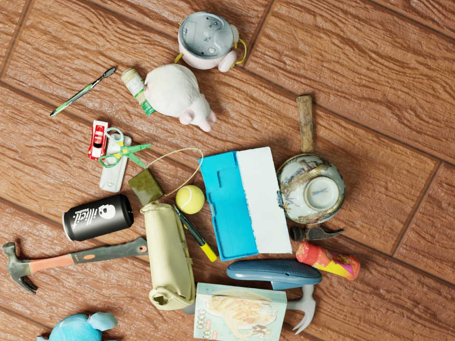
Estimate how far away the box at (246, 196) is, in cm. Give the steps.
Edges: (233, 151), (255, 255)
Real size parallel to the image plane ≈ 24.0 cm
Size in the image = √((255 − 233)² + (255 − 151)²) = 106 px
Focal length ≈ 430 px
Depth = focal length × real size ÷ size in the image = 430 × 24.0 ÷ 106 = 97.4 cm
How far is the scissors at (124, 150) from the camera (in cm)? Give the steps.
Edges: (105, 130), (147, 168)
Real size parallel to the image plane ≈ 12.7 cm
Size in the image = √((147 − 105)² + (168 − 130)²) = 57 px
Depth = focal length × real size ÷ size in the image = 430 × 12.7 ÷ 57 = 95.8 cm
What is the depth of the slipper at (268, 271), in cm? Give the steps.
Edges: (227, 274), (321, 274)
Real size parallel to the image plane ≈ 21.3 cm
Size in the image = 321 − 227 = 94 px
Depth = focal length × real size ÷ size in the image = 430 × 21.3 ÷ 94 = 97.4 cm
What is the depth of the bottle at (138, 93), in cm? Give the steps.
Edges: (125, 70), (154, 112)
Real size parallel to the image plane ≈ 11.3 cm
Size in the image = √((154 − 125)² + (112 − 70)²) = 51 px
Depth = focal length × real size ÷ size in the image = 430 × 11.3 ÷ 51 = 95.3 cm
